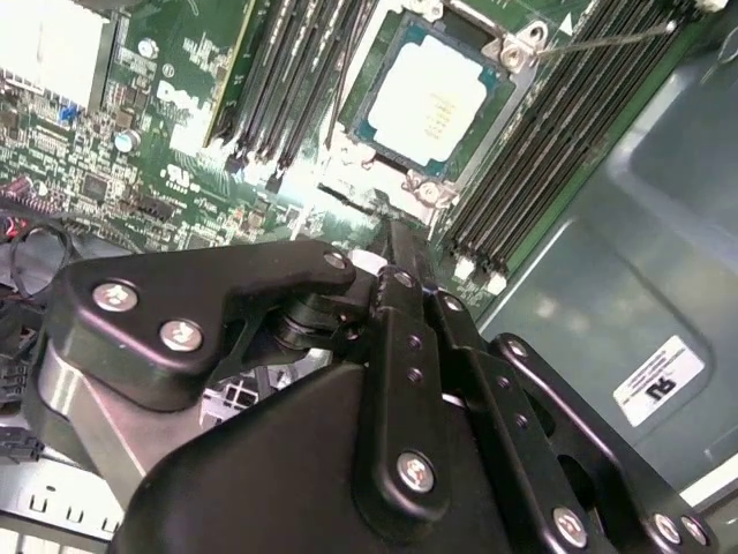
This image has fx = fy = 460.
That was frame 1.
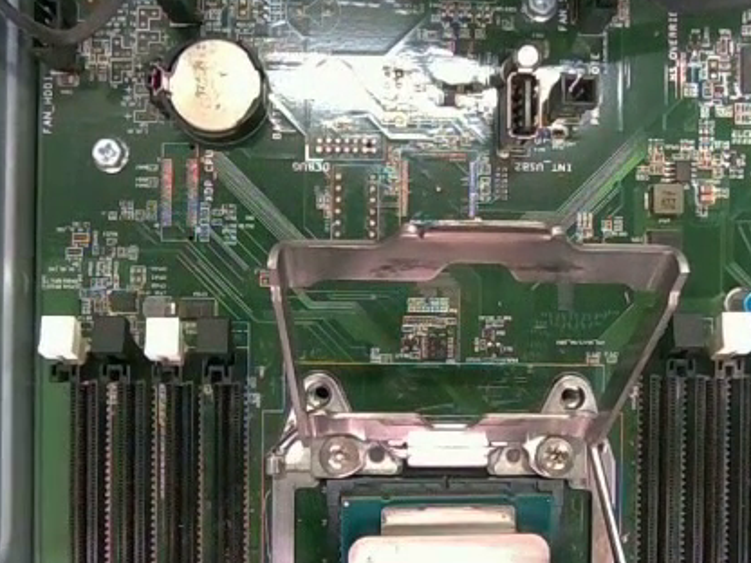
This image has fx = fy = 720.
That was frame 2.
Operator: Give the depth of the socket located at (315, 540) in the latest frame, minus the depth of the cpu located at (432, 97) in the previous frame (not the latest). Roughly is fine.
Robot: -0.05m.
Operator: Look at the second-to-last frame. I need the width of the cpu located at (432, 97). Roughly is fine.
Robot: Around 0.04m.
